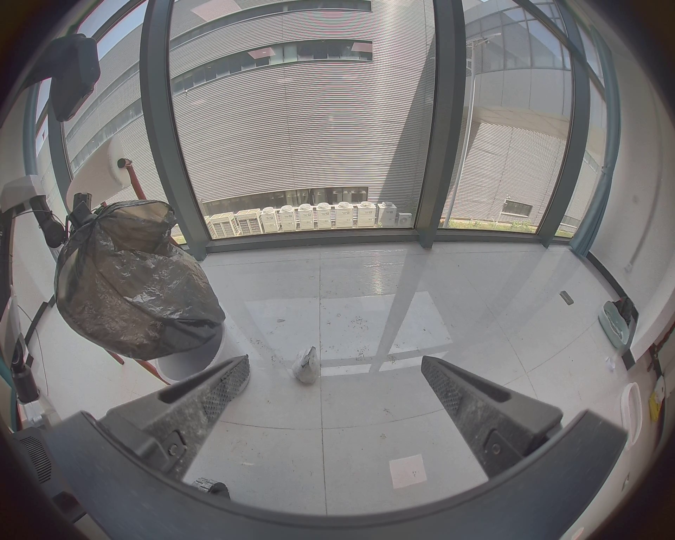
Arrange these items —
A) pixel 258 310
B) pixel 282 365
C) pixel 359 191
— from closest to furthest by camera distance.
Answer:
pixel 282 365 → pixel 258 310 → pixel 359 191

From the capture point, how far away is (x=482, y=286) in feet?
2.65

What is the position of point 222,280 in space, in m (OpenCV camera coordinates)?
(-0.627, 0.048, 0.897)

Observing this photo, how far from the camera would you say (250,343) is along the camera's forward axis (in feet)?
2.07

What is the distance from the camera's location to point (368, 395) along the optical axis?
1.626ft

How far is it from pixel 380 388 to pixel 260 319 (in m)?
0.53

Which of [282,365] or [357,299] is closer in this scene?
[282,365]

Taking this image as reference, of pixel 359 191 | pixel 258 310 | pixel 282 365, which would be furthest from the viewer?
pixel 359 191

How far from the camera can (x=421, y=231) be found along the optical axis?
42.59 inches

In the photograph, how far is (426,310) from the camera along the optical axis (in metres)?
0.73

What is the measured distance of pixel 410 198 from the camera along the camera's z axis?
103.5 cm

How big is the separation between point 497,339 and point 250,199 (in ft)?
4.73

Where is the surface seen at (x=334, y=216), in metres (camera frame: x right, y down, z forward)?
(-0.016, -0.341, 1.095)

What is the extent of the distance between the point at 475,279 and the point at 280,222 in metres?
1.19

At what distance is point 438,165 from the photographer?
0.79m

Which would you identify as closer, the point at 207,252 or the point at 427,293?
the point at 427,293

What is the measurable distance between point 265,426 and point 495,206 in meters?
1.81

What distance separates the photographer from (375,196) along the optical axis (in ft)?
3.37

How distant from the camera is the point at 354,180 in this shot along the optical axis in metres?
0.96

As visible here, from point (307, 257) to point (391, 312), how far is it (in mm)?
557

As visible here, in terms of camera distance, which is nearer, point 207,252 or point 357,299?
point 357,299

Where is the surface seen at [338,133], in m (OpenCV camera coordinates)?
(0.010, -0.704, 0.790)

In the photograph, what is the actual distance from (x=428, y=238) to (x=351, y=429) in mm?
1037
